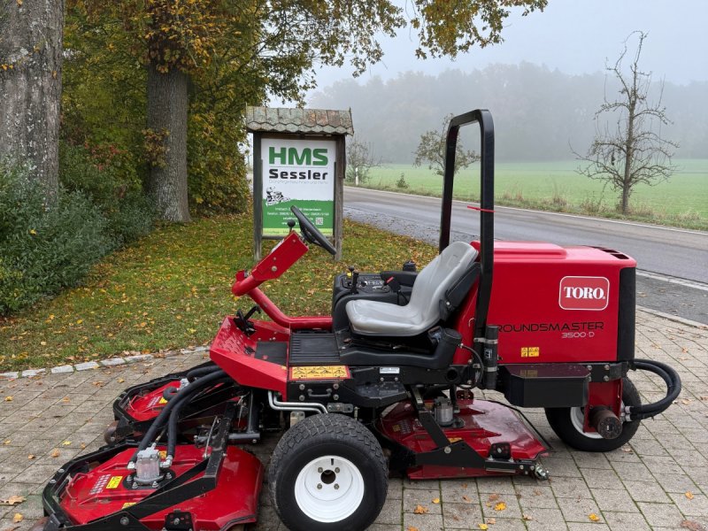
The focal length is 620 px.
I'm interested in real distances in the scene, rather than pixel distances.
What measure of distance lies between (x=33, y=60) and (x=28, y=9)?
1.99ft

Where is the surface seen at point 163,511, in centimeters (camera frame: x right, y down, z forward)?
(-90, 115, 294)

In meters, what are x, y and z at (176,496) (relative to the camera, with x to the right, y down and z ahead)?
(-0.84, 1.09, 2.95)

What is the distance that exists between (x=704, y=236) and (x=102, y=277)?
43.5ft

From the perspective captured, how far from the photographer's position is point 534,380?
3418mm

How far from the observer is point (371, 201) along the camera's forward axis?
2430 cm

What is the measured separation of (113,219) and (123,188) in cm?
97

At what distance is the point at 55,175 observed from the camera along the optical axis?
27.6 ft

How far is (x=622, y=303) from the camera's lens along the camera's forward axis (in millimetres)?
3521

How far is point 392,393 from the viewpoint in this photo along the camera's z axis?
336 centimetres

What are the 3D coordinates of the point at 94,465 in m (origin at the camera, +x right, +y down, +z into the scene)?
(-1.42, 1.09, 3.41)

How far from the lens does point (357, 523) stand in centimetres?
304

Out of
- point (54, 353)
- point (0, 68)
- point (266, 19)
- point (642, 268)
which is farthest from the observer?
point (266, 19)

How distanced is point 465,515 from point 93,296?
5.91m

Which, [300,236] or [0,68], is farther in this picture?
[0,68]

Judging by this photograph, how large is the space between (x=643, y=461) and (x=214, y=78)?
1217cm

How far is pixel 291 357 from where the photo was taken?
364 cm

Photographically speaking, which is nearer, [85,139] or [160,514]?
[160,514]

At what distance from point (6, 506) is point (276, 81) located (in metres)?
14.1

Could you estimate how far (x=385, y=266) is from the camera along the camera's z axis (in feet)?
31.5

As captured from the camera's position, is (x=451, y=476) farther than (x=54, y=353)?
No

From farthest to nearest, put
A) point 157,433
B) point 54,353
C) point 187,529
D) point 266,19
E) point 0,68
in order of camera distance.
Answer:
1. point 266,19
2. point 0,68
3. point 54,353
4. point 157,433
5. point 187,529

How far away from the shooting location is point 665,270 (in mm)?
10406
